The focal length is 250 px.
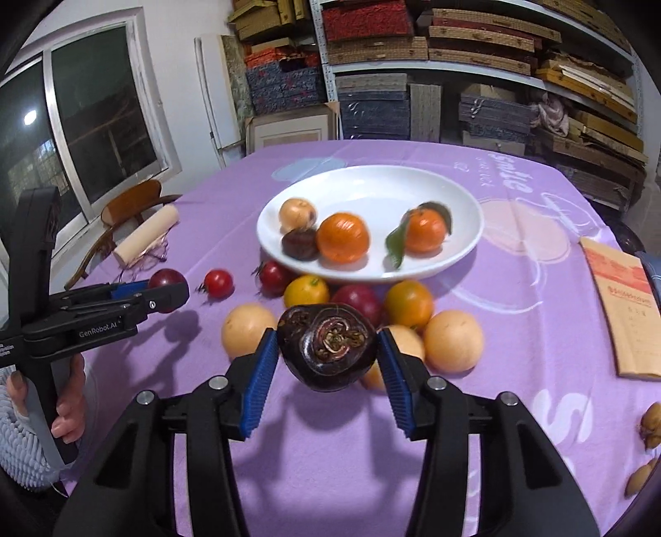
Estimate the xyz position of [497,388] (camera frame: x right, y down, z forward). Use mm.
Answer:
(120, 82, 135)

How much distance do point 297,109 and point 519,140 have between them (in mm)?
1239

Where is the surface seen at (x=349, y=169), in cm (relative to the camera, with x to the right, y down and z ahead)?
(3.6, -15.8, 36.8)

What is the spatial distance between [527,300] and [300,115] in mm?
1461

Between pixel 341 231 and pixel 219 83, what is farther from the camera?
pixel 219 83

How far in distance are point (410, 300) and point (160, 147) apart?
1554 millimetres

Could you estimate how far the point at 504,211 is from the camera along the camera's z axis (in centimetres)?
29.7

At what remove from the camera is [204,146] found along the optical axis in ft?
4.205

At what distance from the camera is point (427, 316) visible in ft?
0.547

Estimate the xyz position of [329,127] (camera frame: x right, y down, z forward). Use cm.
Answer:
(1.8, -79.0, 123.2)

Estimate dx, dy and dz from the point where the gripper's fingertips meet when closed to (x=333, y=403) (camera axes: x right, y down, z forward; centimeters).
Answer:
(0.3, 5.2, 2.5)

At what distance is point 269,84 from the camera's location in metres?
1.304

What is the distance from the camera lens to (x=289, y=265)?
0.690 ft

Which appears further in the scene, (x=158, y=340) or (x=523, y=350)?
(x=158, y=340)

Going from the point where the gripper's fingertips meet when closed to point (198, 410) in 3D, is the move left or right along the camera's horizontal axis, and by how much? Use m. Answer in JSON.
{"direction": "left", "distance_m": 0.038}

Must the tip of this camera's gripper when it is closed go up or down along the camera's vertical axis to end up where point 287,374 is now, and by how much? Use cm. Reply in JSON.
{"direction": "down", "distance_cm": 3.9}

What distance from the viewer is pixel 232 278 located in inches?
10.64

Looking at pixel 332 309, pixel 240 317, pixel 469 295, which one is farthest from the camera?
pixel 469 295

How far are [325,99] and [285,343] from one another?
1.550 metres

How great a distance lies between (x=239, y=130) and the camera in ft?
4.762

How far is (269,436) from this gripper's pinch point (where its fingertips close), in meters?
0.083

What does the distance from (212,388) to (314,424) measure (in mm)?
101

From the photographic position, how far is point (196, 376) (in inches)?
7.07

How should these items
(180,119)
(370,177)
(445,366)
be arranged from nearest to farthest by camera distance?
(445,366) → (370,177) → (180,119)

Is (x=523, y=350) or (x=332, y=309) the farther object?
(x=523, y=350)

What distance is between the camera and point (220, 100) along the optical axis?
48.48 inches

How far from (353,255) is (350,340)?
127 millimetres
